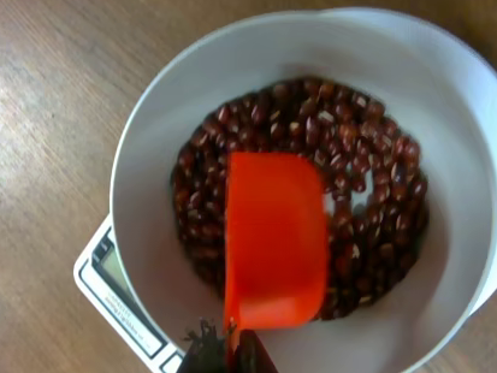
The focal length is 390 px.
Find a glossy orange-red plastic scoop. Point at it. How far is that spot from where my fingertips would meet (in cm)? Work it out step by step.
Where the fingertips would meet: pixel (232, 348), depth ≈ 9.5 cm
Glossy orange-red plastic scoop: pixel (276, 207), depth ≈ 10.8 cm
Ahead = object depth − fingertip depth = 10.8 − 9.5 = 1.3 cm
Right of the fingertips ≈ 1.2 cm
Down from the fingertips ≈ -3.4 cm
Straight-line distance = √(ahead² + right² + down²) = √(1.3² + 1.2² + (-3.4)²) = 3.8 cm
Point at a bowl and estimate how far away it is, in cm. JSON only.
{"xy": [342, 356], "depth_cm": 13.5}
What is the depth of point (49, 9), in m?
0.236
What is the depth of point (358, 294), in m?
0.151
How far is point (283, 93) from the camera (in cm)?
14.8
